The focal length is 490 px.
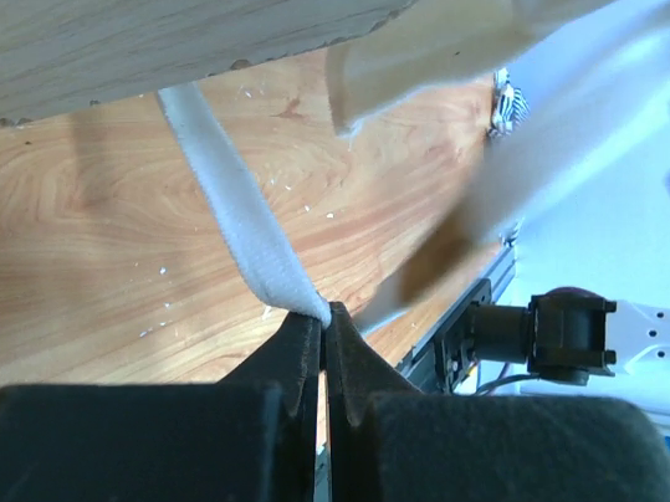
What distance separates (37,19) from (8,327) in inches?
3.63

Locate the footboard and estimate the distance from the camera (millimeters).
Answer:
[168,19], 94 millimeters

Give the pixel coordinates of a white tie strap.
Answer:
[236, 211]

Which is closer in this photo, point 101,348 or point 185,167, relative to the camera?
point 101,348

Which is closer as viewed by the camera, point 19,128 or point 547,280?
point 19,128

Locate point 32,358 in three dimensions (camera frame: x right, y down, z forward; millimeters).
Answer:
(-98, 35, 153)

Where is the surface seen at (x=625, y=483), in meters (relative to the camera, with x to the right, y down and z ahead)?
(0.019, 0.015, 0.031)

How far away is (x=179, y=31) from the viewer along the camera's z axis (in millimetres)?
95

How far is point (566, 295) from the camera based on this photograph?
19.01 inches

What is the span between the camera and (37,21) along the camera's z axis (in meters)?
0.109

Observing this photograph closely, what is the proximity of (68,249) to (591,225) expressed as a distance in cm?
77.1

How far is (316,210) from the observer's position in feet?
0.975

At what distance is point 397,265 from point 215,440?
1.229ft

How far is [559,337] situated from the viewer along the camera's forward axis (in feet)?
1.547

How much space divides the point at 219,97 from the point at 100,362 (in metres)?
0.126

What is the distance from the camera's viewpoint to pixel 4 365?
146mm

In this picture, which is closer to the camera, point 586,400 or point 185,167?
point 586,400

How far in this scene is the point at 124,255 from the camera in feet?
0.600

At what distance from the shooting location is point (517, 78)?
0.755 m
